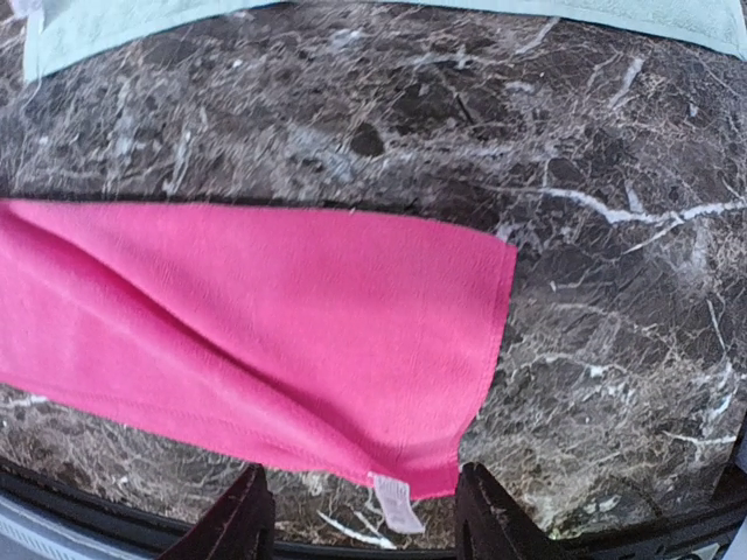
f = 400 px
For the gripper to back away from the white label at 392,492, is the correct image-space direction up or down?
up
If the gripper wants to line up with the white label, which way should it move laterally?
right
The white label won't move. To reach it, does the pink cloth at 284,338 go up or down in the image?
down
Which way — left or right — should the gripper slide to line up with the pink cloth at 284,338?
left
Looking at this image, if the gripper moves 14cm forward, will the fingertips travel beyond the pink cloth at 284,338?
yes
